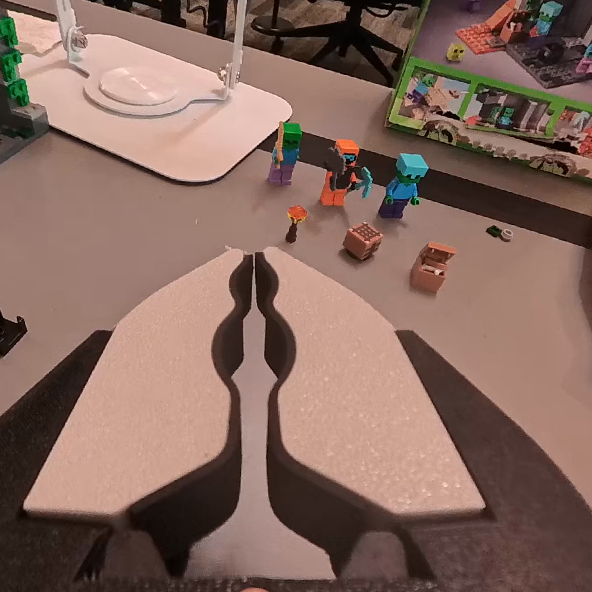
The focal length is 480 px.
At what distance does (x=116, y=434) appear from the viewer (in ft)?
0.237

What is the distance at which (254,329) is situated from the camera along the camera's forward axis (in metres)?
0.244

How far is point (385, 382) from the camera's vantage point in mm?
86

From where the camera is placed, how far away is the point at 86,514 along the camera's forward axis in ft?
0.203

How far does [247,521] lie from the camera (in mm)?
181

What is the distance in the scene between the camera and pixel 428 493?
69 mm

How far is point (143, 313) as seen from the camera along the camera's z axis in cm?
9.8

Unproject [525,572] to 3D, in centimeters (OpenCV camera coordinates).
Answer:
(2.7, 3.3, 6.1)

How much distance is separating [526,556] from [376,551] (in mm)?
19

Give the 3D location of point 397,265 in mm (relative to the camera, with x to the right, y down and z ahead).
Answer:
(60, -19, 303)

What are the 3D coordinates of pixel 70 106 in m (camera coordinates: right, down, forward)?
(-0.174, -0.144, 0.347)

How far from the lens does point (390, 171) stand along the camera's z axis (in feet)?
1.251

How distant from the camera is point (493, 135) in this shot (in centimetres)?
41.8
